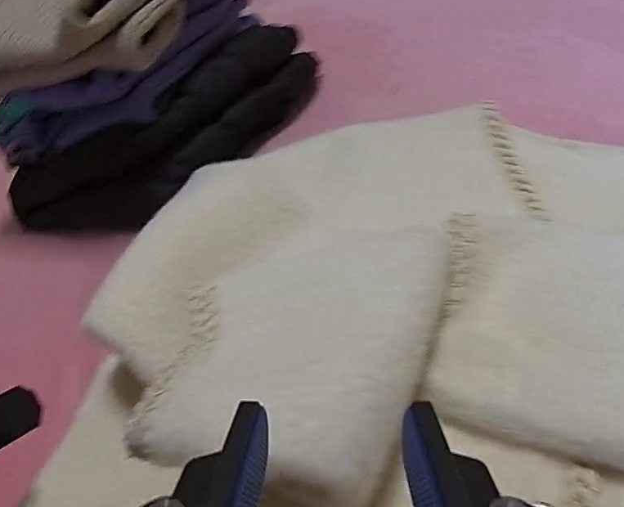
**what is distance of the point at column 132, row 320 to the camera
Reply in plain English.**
From the viewpoint of this photo, the point at column 132, row 320 is 26.1 centimeters away.

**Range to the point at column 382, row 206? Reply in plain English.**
Along the camera's viewing axis, the point at column 382, row 206 is 34.0 centimeters out.

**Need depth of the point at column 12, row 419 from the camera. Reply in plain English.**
In this image, the depth of the point at column 12, row 419 is roughly 16.7 centimeters.

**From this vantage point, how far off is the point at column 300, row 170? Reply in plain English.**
The distance between the lens and the point at column 300, row 170 is 39.1 centimeters.

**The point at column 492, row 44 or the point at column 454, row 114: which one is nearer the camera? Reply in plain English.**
Between the point at column 492, row 44 and the point at column 454, row 114, the lens is nearest to the point at column 454, row 114.

